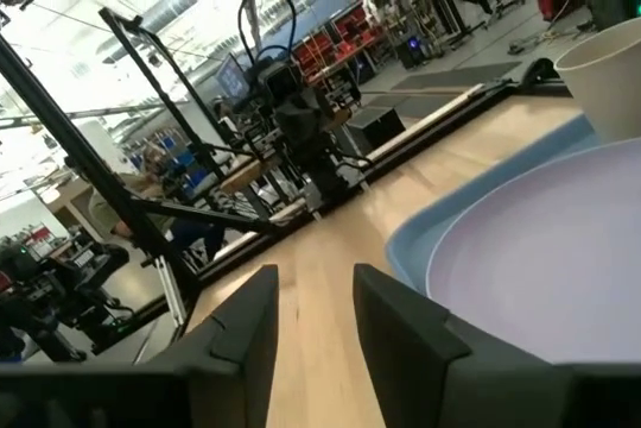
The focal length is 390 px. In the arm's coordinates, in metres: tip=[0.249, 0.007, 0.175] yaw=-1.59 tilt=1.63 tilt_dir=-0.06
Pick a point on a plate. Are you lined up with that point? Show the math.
Plate: pixel (550, 262)
Where the gripper would land if it went straight down: below the picture
Error right in the picture ≈ 0.132 m
Error up in the picture ≈ 0.207 m
Picture right, in the arm's axes = (cos(yaw), sin(yaw)) = (cos(-1.59), sin(-1.59)) = (-0.019, -1.000)
Picture up, in the arm's axes = (-sin(yaw), cos(yaw)) = (1.000, -0.019)
Move = error right × picture right + error up × picture up = 0.132 × (-0.019, -1.000) + 0.207 × (1.000, -0.019) = (0.204, -0.136) m
Goal = tip + move = (0.249, 0.007) + (0.204, -0.136) = (0.453, -0.129) m
Length of the move = √(0.204² + (-0.136)²) = 0.245 m
Lined up (within 0.02 m)? 0.245 ≥ 0.02, so no
